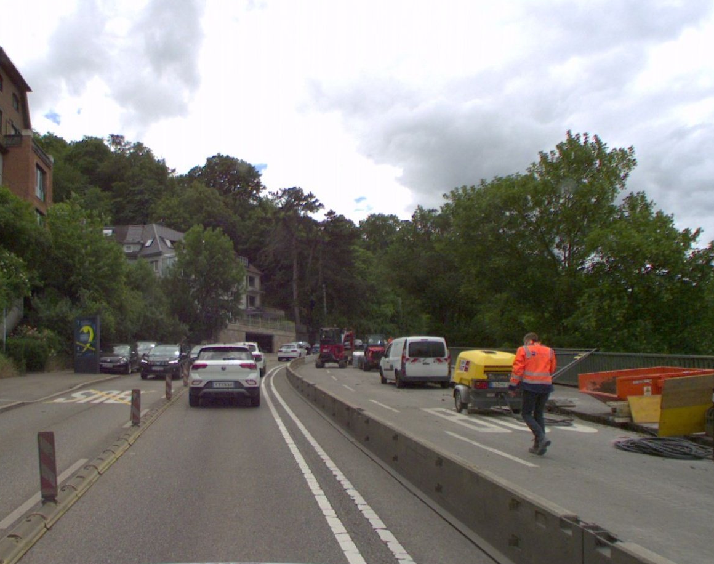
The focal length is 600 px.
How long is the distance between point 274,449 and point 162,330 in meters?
35.0

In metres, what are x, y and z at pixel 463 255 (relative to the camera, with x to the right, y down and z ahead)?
(4.26, -1.06, 28.37)

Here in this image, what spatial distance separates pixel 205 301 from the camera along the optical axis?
182ft

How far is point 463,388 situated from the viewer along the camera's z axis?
14.0 m

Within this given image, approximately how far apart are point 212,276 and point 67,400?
41650 millimetres

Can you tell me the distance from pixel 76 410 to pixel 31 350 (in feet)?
45.3

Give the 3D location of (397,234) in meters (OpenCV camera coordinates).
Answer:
(3.09, -4.28, 60.42)

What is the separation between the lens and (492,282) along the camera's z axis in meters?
26.7

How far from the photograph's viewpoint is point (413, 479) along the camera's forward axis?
6.60 meters

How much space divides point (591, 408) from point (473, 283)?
14285 millimetres

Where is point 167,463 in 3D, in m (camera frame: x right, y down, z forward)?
(-2.44, 2.30, 7.20)

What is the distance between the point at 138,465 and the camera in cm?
697

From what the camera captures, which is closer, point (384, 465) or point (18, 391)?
point (384, 465)

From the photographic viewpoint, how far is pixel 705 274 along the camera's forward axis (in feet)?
74.1

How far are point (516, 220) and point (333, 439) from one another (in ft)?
57.3

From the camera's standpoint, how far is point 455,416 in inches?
525

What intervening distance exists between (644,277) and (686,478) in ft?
55.7

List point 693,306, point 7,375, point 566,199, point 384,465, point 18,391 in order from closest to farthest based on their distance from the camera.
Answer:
point 384,465, point 18,391, point 7,375, point 693,306, point 566,199

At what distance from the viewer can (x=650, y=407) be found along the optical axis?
12469mm

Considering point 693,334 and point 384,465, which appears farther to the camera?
point 693,334

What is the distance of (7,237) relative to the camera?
2653cm

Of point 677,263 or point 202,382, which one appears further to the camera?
point 677,263

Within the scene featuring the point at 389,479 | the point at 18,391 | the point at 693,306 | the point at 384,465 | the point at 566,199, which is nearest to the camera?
the point at 389,479
